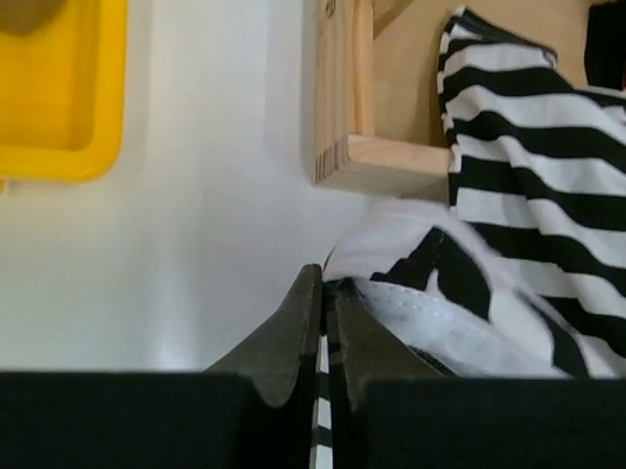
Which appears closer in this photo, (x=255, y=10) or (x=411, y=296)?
(x=411, y=296)

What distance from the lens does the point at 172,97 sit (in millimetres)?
308

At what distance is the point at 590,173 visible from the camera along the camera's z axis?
0.298 metres

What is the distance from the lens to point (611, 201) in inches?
11.55

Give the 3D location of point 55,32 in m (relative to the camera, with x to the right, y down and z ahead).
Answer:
(-0.137, -0.107, 0.288)

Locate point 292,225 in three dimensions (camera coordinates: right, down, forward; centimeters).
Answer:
(-1.2, -0.6, 32.1)

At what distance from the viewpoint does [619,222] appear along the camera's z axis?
292mm

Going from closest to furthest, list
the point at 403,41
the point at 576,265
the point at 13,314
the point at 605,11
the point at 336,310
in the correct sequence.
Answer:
the point at 336,310 → the point at 13,314 → the point at 576,265 → the point at 403,41 → the point at 605,11

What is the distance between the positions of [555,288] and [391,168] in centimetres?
11.3

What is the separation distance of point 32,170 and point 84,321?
3.35 inches

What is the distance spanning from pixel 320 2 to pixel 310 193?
126mm

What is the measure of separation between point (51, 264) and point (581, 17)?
1.478 ft

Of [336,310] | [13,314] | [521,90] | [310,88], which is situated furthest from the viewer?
[310,88]

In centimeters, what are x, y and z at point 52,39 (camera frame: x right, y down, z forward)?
(-13.8, -10.3, 28.7)

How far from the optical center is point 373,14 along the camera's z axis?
313 millimetres

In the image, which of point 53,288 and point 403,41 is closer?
point 53,288

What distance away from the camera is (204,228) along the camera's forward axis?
0.989 feet

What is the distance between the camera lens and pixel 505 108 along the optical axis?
1.033 ft

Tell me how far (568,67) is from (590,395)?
1.534 ft

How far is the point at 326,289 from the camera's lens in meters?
0.125

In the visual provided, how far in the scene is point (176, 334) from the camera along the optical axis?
286mm

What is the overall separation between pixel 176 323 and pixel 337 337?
0.208m

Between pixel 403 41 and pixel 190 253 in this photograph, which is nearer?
pixel 190 253
